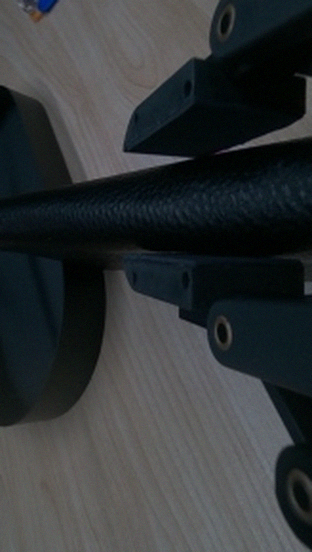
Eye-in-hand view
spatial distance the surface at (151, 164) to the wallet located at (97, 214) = 116 millimeters.
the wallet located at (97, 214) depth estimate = 130 millimeters.
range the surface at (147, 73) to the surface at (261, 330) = 228 millimeters.
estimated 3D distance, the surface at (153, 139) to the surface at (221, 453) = 147 millimeters.
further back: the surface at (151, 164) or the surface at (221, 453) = The surface at (151, 164).
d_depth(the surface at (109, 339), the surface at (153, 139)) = 158 millimeters.
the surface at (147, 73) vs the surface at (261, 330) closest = The surface at (261, 330).
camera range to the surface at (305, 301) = 55 millimeters.
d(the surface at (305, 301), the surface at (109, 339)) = 203 millimeters.
